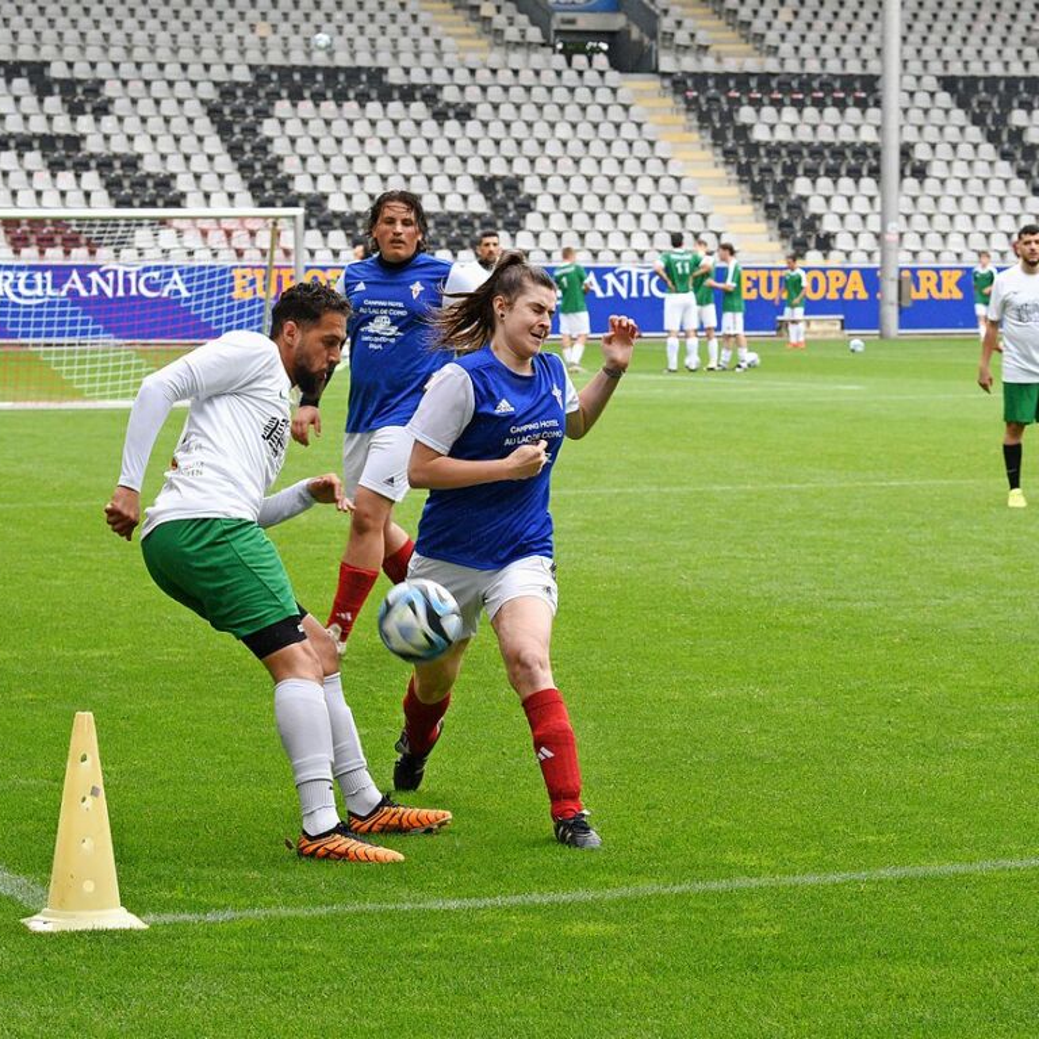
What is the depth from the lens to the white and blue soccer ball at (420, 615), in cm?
643.4
